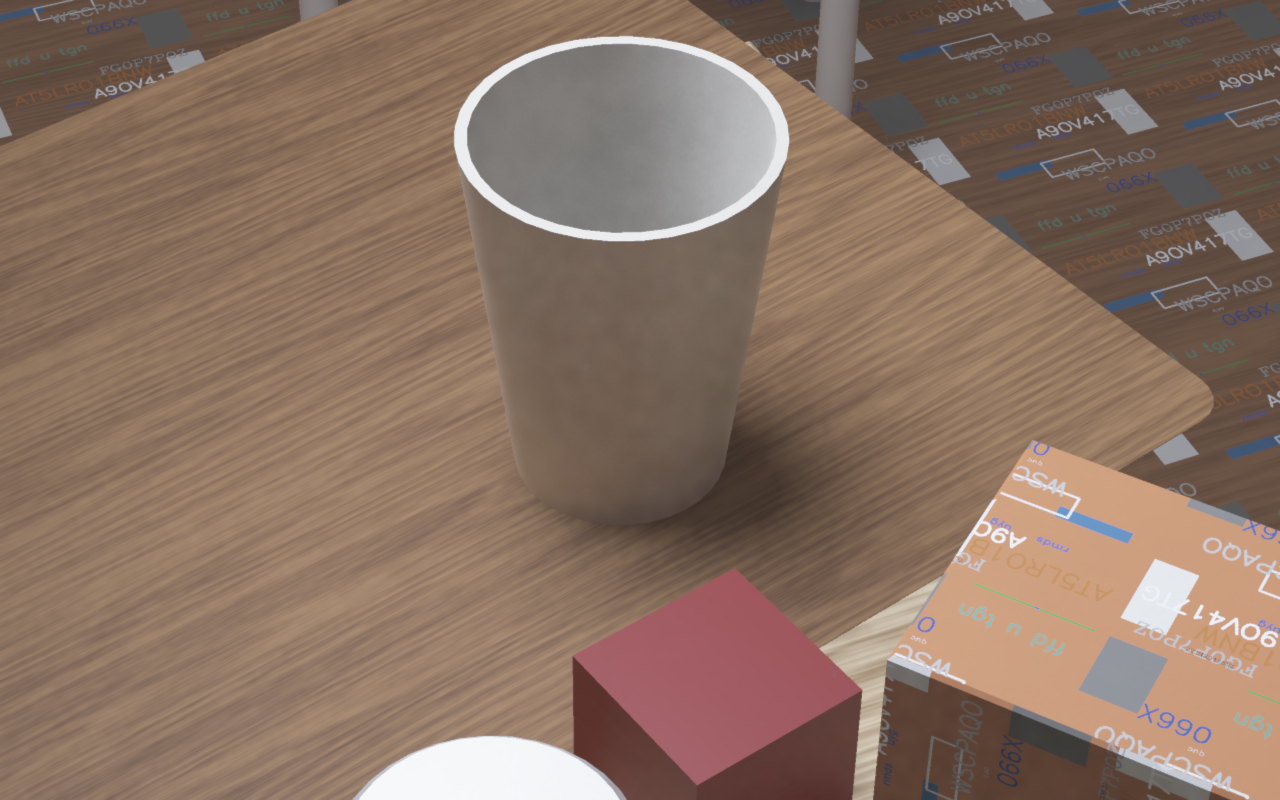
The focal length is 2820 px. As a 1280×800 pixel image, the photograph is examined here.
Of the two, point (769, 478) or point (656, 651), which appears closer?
point (656, 651)

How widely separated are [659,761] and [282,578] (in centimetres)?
14.1

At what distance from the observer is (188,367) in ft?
2.56

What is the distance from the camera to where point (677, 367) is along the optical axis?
0.69 metres

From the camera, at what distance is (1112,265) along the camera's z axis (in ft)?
7.29

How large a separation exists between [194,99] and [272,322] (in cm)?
11.0

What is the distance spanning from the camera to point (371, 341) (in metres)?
0.79

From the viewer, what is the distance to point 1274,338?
216.1 centimetres

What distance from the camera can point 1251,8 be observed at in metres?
2.48

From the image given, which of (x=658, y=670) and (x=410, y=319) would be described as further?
(x=410, y=319)

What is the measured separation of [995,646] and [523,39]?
17.66 inches

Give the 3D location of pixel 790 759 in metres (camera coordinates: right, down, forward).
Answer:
(0.034, 0.081, 0.631)

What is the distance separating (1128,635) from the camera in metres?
0.49

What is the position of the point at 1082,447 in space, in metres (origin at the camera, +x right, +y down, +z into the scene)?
(0.119, 0.013, 0.759)

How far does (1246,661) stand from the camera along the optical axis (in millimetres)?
484

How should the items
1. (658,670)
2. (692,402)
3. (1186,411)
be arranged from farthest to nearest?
1. (1186,411)
2. (692,402)
3. (658,670)

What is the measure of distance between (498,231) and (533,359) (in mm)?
41
